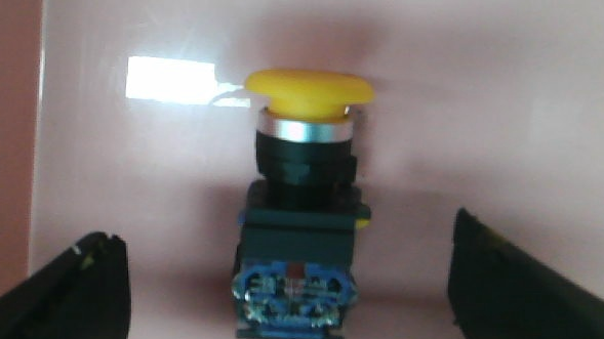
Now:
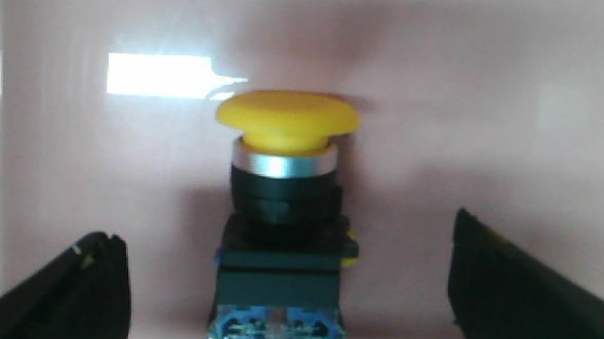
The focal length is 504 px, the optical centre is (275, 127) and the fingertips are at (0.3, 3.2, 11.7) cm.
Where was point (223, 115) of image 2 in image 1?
[250, 83]
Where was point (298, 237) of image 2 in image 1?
[317, 200]
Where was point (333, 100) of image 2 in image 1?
[351, 75]
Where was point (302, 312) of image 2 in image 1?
[318, 269]
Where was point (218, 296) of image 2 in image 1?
[243, 250]
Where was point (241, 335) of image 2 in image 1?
[262, 288]
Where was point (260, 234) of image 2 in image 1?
[281, 197]
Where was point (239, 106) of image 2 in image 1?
[265, 75]
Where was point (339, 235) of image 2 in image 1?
[353, 201]
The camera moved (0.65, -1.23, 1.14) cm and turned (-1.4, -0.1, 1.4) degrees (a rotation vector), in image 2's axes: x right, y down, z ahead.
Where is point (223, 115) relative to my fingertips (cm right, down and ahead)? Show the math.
In image 1: (250, 83)
Lens distortion: small
With the camera's turn undone = (250, 83) rotated by (1.4, 0.1, -1.4) degrees = (250, 71)
Shift in y = 71 − 115 = -44 px
Pixels from centre = 71 − 127 = -56 px
Depth = (focal length × move down − pixels from centre × move ahead) ÷ shift = (504 × (-1.23) − (-56) × 1.14) ÷ (-44) = (-619.92 − (-63.84)) ÷ (-44) = -556.08 ÷ (-44) = 12.6 cm
Right of the camera = (x − centre x) × depth ÷ focal length = (223 − 275) × 12.6 ÷ 504 = -1.3 cm
Down from the camera = (y − centre y) × depth ÷ focal length = (115 − 127) × 12.6 ÷ 504 = -0.3 cm
From the fingertips = (right, down, depth) − fingertips = (-1.3, -0.3, 12.6) − (0.3, 3.2, 11.7) = (-1.6, -3.5, 0.9) cm
Would the fingertips close on that exact spot? no
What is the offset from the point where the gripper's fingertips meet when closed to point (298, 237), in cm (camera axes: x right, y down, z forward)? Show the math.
In image 1: (317, 200)
Lens distortion: small
With the camera's turn undone = (317, 200) rotated by (1.4, 0.1, -1.4) degrees = (319, 186)
Shift in y = 186 − 237 = -51 px
Pixels from centre = 186 − 127 = 59 px
Depth = (focal length × move down − pixels from centre × move ahead) ÷ shift = (504 × (-1.23) − 59 × 1.14) ÷ (-51) = (-619.92 − 67.26) ÷ (-51) = -687.18 ÷ (-51) = 13.5 cm
Right of the camera = (x − centre x) × depth ÷ focal length = (298 − 275) × 13.5 ÷ 504 = 0.6 cm
Down from the camera = (y − centre y) × depth ÷ focal length = (237 − 127) × 13.5 ÷ 504 = 2.9 cm
From the fingertips = (right, down, depth) − fingertips = (0.6, 2.9, 13.5) − (0.3, 3.2, 11.7) = (0.3, -0.3, 1.8) cm
Would the fingertips close on that exact spot? no
